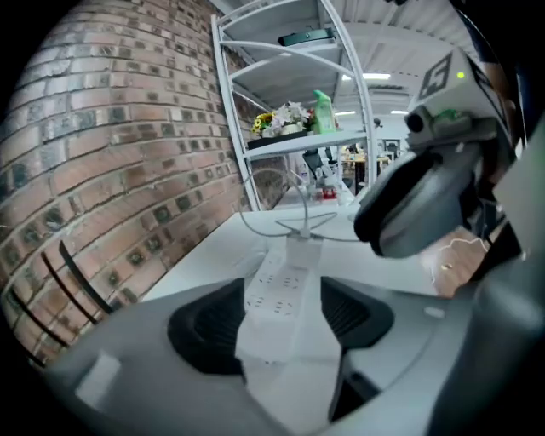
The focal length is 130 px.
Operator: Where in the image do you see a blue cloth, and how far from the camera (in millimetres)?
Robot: not in this picture
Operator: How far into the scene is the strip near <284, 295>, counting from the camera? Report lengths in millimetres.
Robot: 166 millimetres
